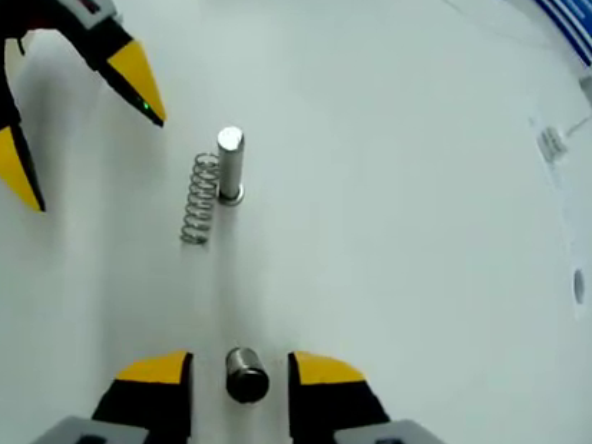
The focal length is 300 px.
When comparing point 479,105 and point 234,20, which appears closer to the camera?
point 234,20

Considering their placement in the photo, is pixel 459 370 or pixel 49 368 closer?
pixel 49 368

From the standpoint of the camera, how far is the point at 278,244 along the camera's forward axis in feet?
0.566

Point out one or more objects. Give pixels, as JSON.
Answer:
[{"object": "metal pin", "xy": [248, 374]}]

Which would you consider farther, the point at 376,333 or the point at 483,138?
the point at 483,138

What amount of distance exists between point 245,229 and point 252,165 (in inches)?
1.66

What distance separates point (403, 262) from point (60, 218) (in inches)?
8.64

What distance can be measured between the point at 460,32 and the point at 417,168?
29.4cm

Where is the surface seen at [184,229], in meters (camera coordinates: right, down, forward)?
(-0.062, 0.005, 0.160)

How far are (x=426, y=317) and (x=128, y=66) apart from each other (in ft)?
0.753

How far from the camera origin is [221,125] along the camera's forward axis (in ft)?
0.618

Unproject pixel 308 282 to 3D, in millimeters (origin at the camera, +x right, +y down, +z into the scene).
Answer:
(8, 34, 170)

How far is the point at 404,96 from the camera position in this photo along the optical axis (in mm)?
237

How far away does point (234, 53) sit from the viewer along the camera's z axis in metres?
0.213

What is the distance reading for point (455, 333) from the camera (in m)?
0.181

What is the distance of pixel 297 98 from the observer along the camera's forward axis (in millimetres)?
209

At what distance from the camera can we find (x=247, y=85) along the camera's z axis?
0.669 ft

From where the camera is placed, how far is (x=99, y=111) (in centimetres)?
17.2
